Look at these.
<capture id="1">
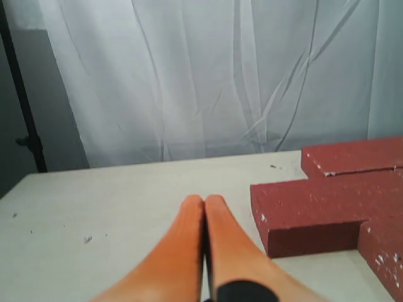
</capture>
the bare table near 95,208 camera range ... 576mm
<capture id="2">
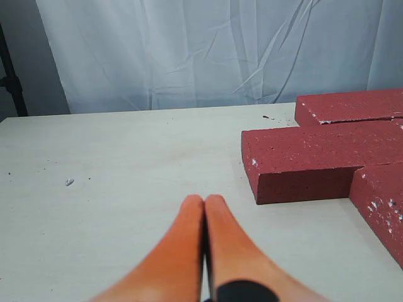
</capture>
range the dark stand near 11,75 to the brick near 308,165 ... 661mm
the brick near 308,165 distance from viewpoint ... 395mm
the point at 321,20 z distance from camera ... 662mm
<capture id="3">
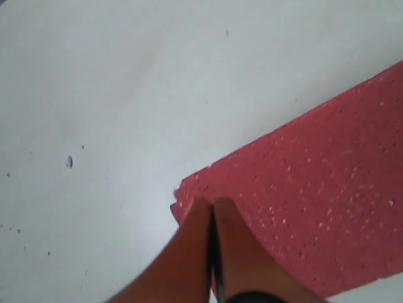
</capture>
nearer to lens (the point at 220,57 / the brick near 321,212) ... The brick near 321,212
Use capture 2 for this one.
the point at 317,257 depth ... 330mm
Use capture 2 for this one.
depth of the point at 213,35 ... 673mm
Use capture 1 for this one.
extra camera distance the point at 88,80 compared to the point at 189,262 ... 647mm
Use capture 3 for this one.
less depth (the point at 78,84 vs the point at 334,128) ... The point at 334,128
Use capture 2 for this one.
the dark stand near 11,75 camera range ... 702mm
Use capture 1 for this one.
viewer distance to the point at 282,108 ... 742mm
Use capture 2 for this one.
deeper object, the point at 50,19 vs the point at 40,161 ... The point at 50,19
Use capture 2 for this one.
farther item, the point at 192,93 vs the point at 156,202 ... The point at 192,93
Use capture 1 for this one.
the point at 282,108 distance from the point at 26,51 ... 603mm
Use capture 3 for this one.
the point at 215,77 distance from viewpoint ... 373mm
